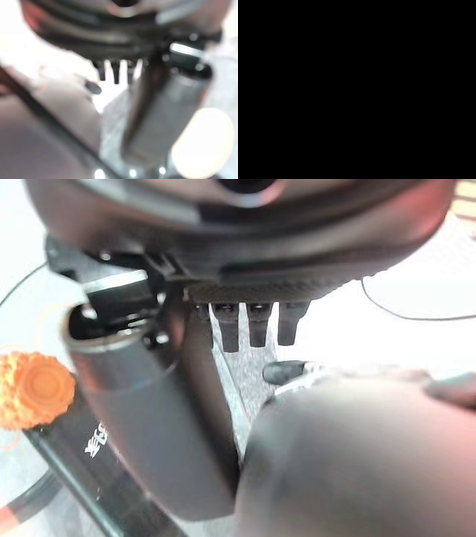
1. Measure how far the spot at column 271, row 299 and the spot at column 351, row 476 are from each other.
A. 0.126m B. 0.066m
B
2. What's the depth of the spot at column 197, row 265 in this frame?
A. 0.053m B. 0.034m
A
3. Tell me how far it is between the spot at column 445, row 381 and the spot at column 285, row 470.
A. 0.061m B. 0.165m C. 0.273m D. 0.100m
D
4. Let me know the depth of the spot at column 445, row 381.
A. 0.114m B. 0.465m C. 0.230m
A
